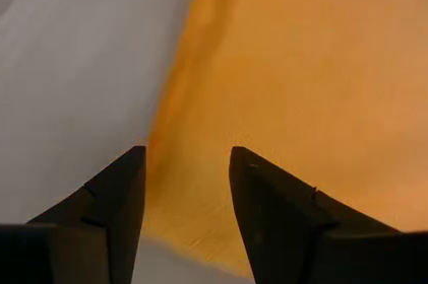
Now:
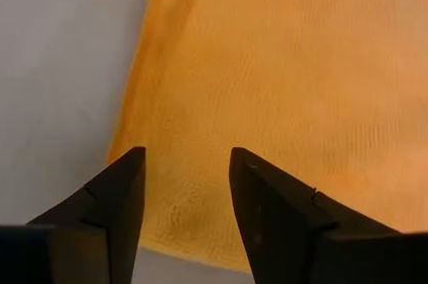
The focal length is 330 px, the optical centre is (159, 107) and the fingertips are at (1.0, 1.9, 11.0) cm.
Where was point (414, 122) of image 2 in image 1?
out of view
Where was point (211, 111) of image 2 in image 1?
[240, 120]
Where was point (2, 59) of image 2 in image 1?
[51, 64]
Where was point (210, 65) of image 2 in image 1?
[242, 77]
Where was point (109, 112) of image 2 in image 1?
[145, 117]
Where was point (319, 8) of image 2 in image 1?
[350, 28]
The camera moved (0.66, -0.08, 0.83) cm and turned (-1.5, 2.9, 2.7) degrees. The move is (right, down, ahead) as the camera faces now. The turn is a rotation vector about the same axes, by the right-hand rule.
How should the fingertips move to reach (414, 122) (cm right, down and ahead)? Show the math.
Match in image 1: out of view, so can't triangulate
Depth by eye ≈ 15.6 cm
Right of the camera = (x − centre x) × depth ÷ focal length = (414 − 159) × 15.6 ÷ 330 = 12.1 cm
Down from the camera = (y − centre y) × depth ÷ focal length = (122 − 107) × 15.6 ÷ 330 = 0.7 cm
From the fingertips = (right, down, depth) − fingertips = (12.1, 0.7, 15.6) − (1.0, 1.9, 11.0) = (11.1, -1.2, 4.6) cm
Between the fingers? no
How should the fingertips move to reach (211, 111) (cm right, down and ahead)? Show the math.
Match in image 1: (240, 120)
Lens distortion: small
With the camera's turn undone = (240, 120) rotated by (1.5, -2.9, -2.7) degrees = (223, 108)
Disparity in x = 223 − 211 = 12 px
Pixels from centre = 223 − 159 = 64 px
Depth = (focal length × move right − pixels from centre × move ahead) ÷ disparity = (330 × 0.66 − 64 × 0.83) ÷ 12 = (217.8 − 53.12) ÷ 12 = 164.68 ÷ 12 = 13.7 cm
Right of the camera = (x − centre x) × depth ÷ focal length = (211 − 159) × 13.7 ÷ 330 = 2.2 cm
Down from the camera = (y − centre y) × depth ÷ focal length = (111 − 107) × 13.7 ÷ 330 = 0.2 cm
From the fingertips = (right, down, depth) − fingertips = (2.2, 0.2, 13.7) − (1.0, 1.9, 11.0) = (1.2, -1.7, 2.7) cm
Between the fingers? no
